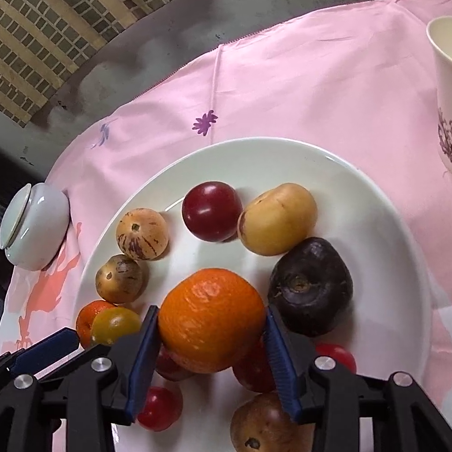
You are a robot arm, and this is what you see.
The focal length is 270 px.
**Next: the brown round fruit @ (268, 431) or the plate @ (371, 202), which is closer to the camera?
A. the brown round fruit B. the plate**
A. the brown round fruit

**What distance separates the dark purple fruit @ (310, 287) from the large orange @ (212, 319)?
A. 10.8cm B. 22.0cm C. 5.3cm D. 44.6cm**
C. 5.3cm

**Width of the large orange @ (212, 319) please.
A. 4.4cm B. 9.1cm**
A. 4.4cm

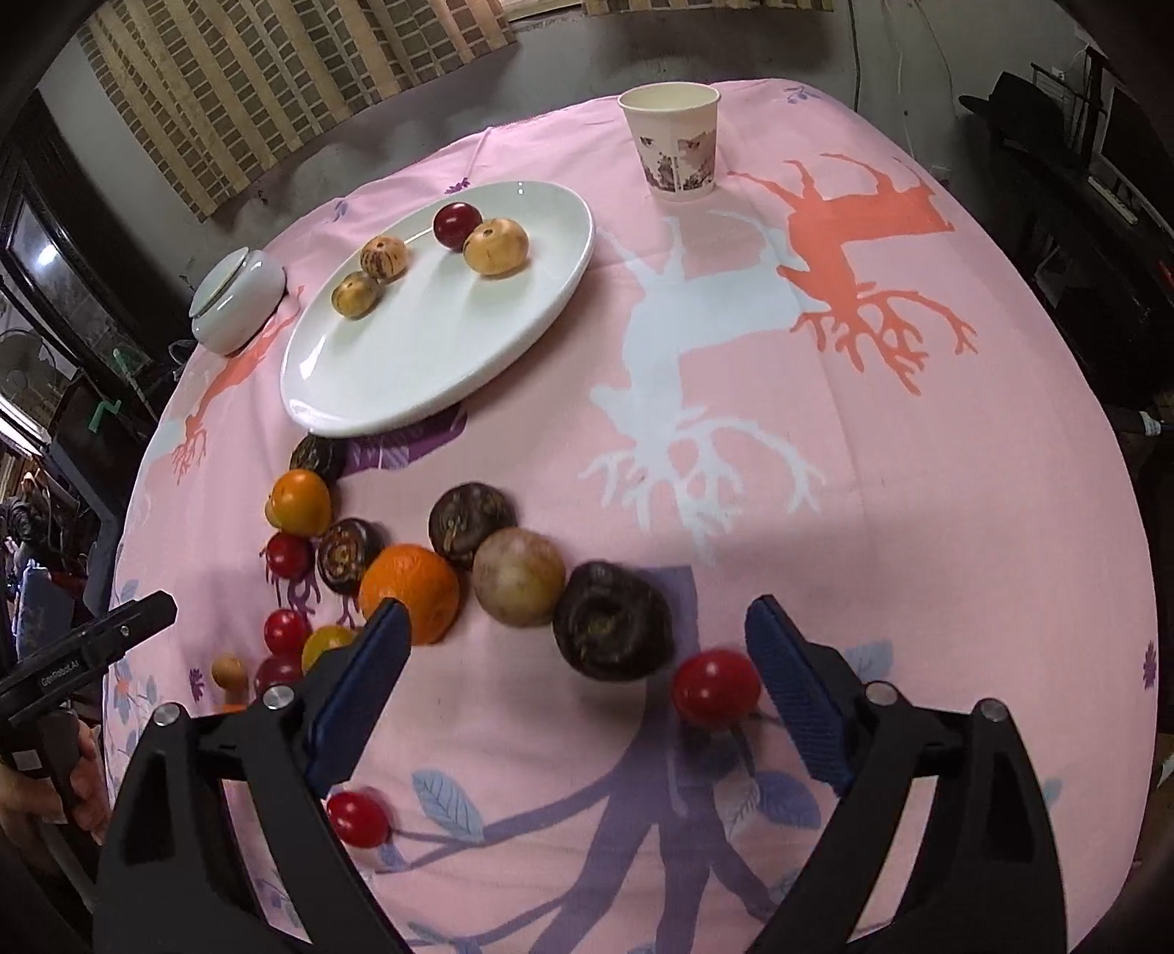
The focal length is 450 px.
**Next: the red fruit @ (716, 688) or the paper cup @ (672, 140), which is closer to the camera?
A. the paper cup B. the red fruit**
B. the red fruit

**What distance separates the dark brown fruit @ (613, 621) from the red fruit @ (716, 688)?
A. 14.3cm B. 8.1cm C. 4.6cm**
C. 4.6cm

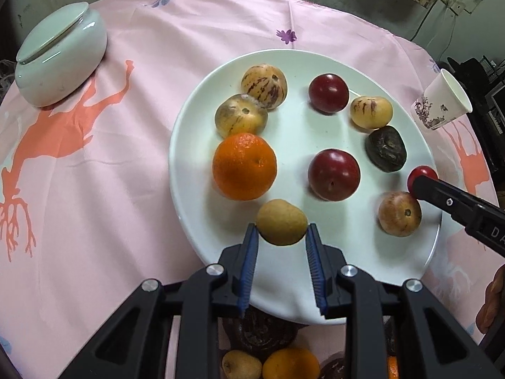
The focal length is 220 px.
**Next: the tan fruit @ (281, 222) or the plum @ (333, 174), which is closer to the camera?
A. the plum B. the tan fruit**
B. the tan fruit

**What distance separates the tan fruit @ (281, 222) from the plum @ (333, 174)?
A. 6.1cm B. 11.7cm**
A. 6.1cm

